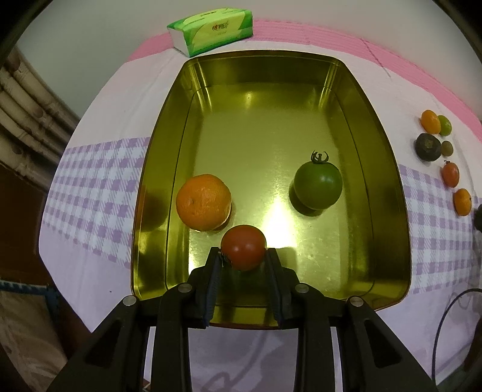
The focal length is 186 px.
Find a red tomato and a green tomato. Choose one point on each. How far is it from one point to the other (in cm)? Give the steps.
Red tomato: pixel (242, 251), depth ≈ 10.7 cm
Green tomato: pixel (317, 185), depth ≈ 11.9 cm
Offset across the image ≈ 6.6 cm
Depth offset = 11.9 − 10.7 = 1.2 cm
Total distance = √(offset across the image² + depth offset²) = √(6.6² + 1.2²) = 6.7 cm
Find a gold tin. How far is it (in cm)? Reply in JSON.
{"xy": [157, 169], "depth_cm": 12.7}
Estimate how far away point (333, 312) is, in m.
0.064
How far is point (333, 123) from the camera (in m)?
0.164
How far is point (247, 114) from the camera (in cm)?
17.4
